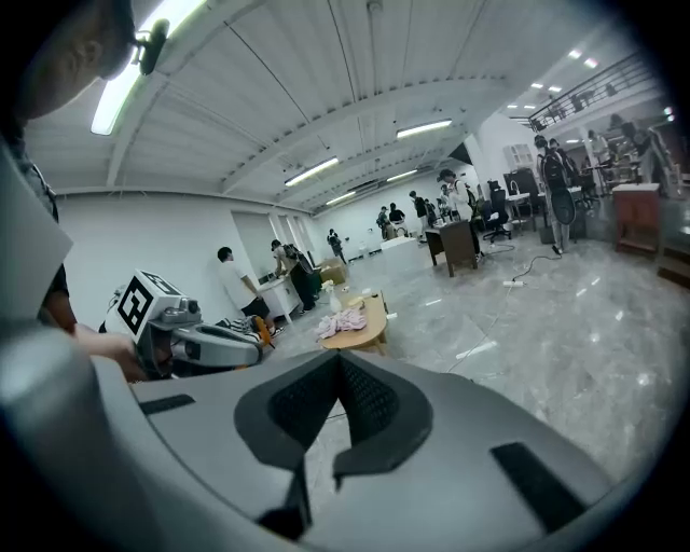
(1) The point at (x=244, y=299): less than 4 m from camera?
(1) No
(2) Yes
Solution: (2) Yes
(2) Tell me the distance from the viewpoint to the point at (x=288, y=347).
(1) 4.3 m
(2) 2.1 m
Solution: (2) 2.1 m
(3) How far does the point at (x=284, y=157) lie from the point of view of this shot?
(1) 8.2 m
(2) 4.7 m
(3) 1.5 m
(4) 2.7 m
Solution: (4) 2.7 m
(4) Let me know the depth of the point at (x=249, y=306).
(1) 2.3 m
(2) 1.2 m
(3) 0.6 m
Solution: (1) 2.3 m
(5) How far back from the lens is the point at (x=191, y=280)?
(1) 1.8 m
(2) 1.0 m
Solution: (1) 1.8 m
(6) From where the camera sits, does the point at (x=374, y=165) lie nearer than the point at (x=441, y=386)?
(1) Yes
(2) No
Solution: (2) No
